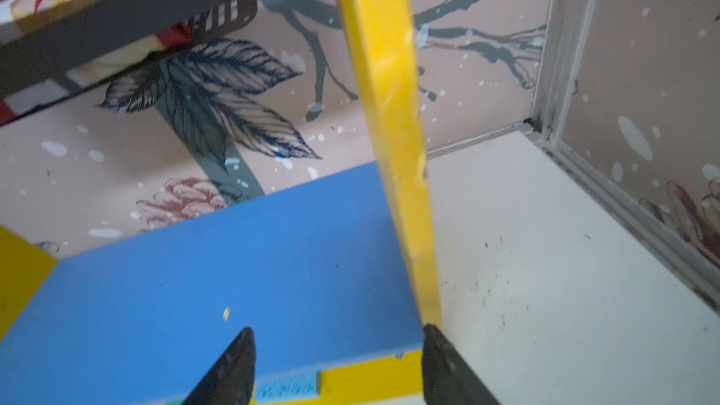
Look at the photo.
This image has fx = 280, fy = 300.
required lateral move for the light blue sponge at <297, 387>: Left.
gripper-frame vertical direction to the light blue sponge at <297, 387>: Down.
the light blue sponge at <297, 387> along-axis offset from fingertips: 0.118 metres.
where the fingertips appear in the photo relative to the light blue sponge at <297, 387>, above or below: Above.
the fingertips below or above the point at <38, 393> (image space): Above.
